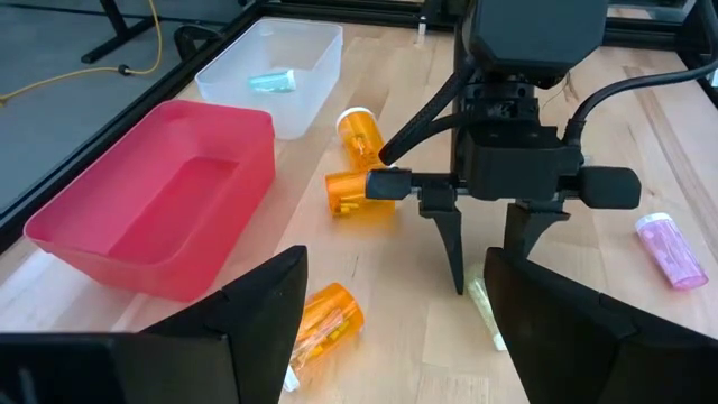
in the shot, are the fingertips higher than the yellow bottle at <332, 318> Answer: Yes.
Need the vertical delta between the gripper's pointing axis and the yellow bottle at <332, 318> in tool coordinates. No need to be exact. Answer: Looks like 0.11 m down.
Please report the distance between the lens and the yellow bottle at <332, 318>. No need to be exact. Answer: The camera is 0.26 m from the yellow bottle at <332, 318>.
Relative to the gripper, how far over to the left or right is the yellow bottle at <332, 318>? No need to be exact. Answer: Best guess: 0.03 m left.
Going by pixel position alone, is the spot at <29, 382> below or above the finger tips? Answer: The spot at <29, 382> appears below the finger tips in the shot.
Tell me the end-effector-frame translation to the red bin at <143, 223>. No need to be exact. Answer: The fingertips will meet the red bin at <143, 223> after a gripper-frame move of 0.22 m left, 0.08 m down and 0.23 m forward.
